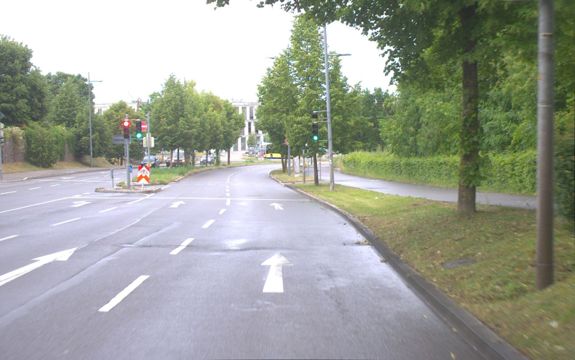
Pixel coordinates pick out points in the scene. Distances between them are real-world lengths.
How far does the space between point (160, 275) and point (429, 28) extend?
5.73 meters

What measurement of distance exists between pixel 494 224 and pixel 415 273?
220 centimetres

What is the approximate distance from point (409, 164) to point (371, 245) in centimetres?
4042

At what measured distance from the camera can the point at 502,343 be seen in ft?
26.0

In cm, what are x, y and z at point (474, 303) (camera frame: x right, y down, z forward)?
(191, 127, 1039)

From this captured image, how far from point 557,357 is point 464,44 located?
923 cm

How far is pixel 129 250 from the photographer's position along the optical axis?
16.5 meters

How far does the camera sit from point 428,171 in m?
52.5

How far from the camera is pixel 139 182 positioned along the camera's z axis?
4674 cm

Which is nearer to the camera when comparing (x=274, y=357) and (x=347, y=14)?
(x=274, y=357)

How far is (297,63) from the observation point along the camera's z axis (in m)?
53.8

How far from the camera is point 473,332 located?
28.9 feet

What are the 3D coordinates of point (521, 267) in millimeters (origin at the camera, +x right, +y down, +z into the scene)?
(2603, 1000, 11341)

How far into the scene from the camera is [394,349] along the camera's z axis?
8569 millimetres

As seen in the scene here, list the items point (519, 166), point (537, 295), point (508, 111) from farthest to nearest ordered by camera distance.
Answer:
1. point (508, 111)
2. point (519, 166)
3. point (537, 295)

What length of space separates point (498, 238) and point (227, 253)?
4995 millimetres

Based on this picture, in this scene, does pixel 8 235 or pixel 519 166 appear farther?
pixel 519 166

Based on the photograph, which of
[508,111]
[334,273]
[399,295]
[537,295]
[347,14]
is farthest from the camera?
[508,111]

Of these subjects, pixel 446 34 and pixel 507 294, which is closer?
pixel 507 294

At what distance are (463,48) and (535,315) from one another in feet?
25.7

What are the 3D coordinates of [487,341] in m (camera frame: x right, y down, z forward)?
(1.63, 1.32, 8.32)

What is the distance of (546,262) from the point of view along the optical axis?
11215 millimetres

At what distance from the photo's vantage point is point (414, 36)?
16.6 meters
